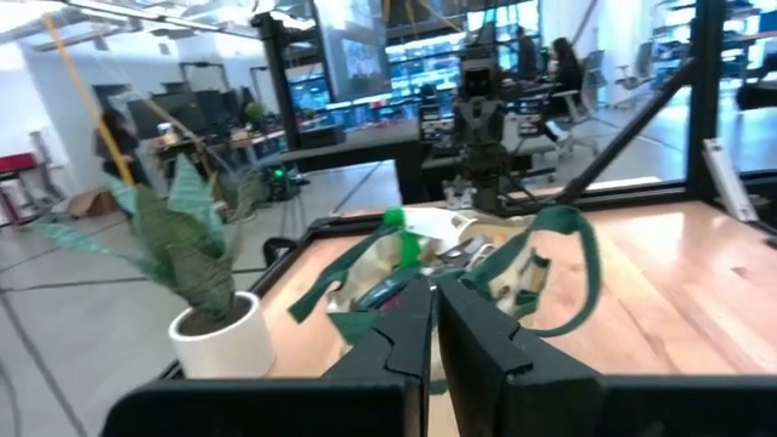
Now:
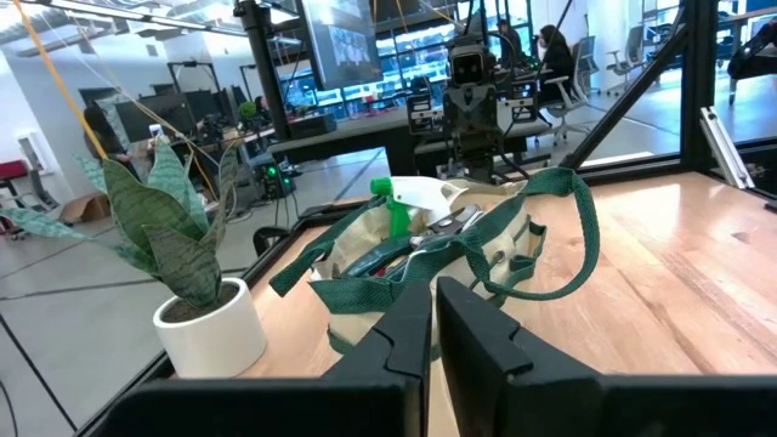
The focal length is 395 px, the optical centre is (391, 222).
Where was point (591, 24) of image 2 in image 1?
[601, 38]
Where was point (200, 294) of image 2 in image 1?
[215, 309]
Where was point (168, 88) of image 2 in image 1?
[178, 86]
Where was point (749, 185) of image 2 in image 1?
[751, 217]
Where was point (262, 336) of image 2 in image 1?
[272, 348]
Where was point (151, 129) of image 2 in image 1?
[160, 127]
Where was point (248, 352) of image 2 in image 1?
[258, 365]
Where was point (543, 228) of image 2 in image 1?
[547, 261]
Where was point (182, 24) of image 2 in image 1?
[195, 25]
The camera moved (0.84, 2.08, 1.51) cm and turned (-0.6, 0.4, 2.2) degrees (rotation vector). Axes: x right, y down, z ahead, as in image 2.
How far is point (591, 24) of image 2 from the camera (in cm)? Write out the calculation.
In image 1: (601, 38)
Lens distortion: small
Without the rotation = (601, 38) rotated by (0.6, -0.4, -2.2) degrees = (591, 26)
Parallax in y = 26 - 24 = 2 px, too small to triangulate
Estimated depth ≈ 441.4 cm
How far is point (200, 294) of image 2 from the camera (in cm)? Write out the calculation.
In image 1: (215, 309)
Lens distortion: small
Without the rotation = (215, 309) rotated by (0.6, -0.4, -2.2) degrees = (216, 312)
Parallax in y = 312 - 294 = 18 px
Pixels from centre = 312 - 222 = 90 px
Depth = (focal length · move down - pixels from centre · move ahead) / parallax = (395 · 2.08 - 90 · 1.51) / 18 = (821.6 - 135.9) / 18 = 685.7 / 18 = 38.1 cm
